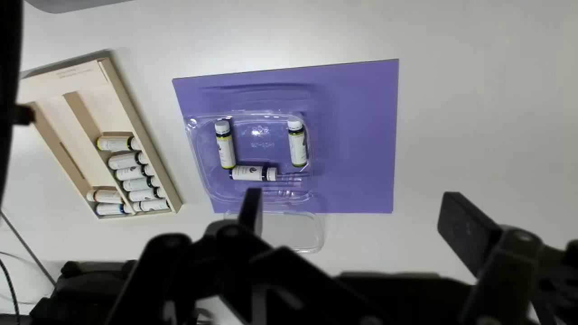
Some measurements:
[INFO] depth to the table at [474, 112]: 0.46 m
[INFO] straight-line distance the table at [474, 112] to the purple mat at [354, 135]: 0.17 m
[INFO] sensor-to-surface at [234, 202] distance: 0.61 m
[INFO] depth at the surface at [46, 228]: 0.73 m
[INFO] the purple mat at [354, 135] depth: 0.51 m
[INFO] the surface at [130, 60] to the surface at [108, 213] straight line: 0.31 m
